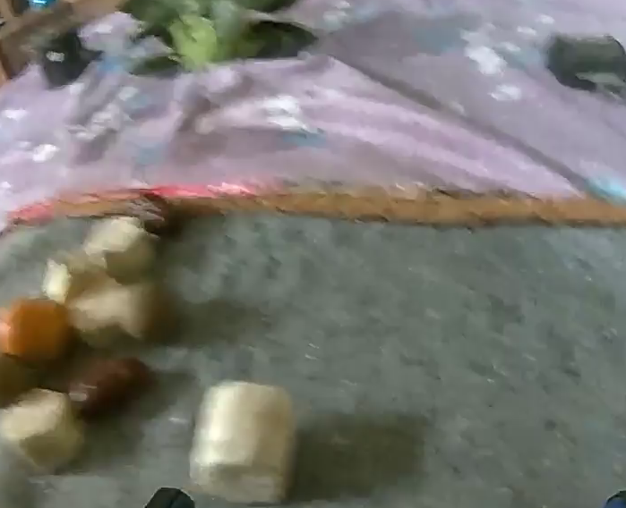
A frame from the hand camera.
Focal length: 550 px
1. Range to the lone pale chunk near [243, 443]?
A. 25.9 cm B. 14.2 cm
B.
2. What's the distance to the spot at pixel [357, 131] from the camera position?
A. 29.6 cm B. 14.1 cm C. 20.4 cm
A.
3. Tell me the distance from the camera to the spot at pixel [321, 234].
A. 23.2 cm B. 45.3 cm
A.
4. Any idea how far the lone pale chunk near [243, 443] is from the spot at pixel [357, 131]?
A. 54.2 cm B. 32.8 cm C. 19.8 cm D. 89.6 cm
C.
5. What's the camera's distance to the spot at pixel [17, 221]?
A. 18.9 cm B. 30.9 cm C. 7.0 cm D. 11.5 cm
B.
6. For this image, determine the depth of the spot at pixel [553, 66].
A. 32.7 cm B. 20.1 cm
A.
